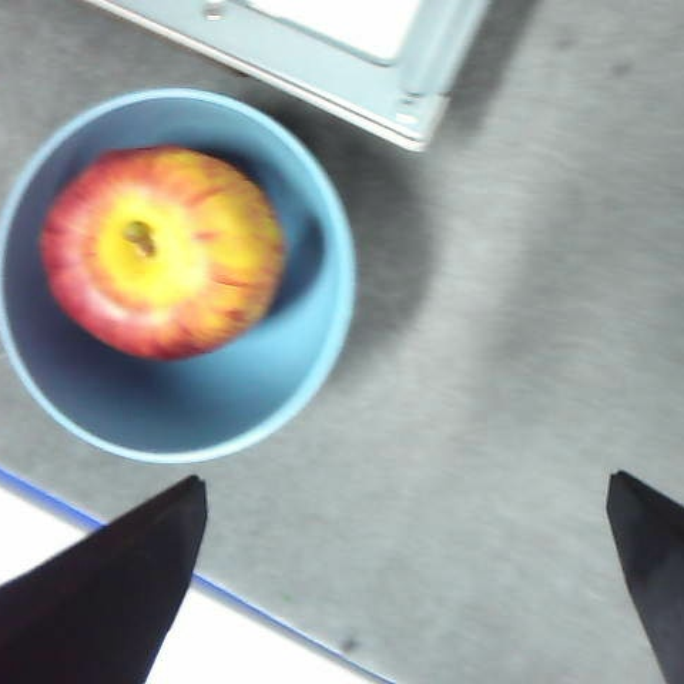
(1) What planar move lines the claw up with the apple, no forward motion? [inches] Round it.
Solution: left 3 inches, then up 1 inch
(2) Is the blue bowl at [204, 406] at a distance of less than 2.1 inches from the tips of the gripper fingers?
Solution: nope
(3) How far should the end effector advance along its axis to be level with the apple? [inches] Round it.
Solution: 4 inches
